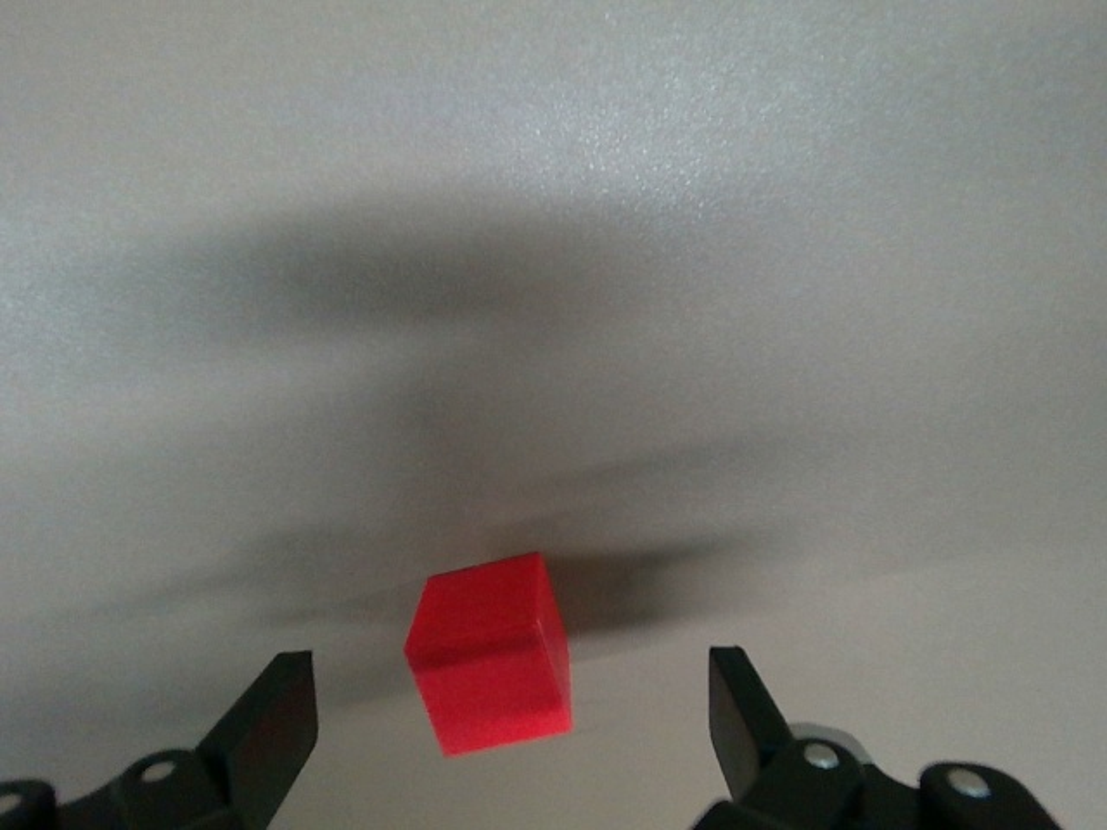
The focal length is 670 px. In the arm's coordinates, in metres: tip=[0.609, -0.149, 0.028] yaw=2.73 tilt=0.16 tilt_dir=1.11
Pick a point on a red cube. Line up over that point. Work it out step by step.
Red cube: at (486, 649)
Where the gripper would land: (513, 661)
Offset right in the image ≈ -0.006 m
Offset up in the image ≈ 0.005 m
Image right, in the arm's axes = (cos(yaw), sin(yaw)) = (cos(2.73), sin(2.73)) = (-0.916, 0.400)
Image up, in the arm's axes = (-sin(yaw), cos(yaw)) = (-0.400, -0.916)
Move = offset right × image right + offset up × image up = -0.006 × (-0.916, 0.400) + 0.005 × (-0.400, -0.916) = (0.003, -0.007) m
Goal = tip + move = (0.609, -0.149) + (0.003, -0.007) = (0.612, -0.156) m
Length of the move = √(0.003² + (-0.007)²) = 0.008 m
Lined up to begin with (within 0.02 m)? 0.008 < 0.02, so yes
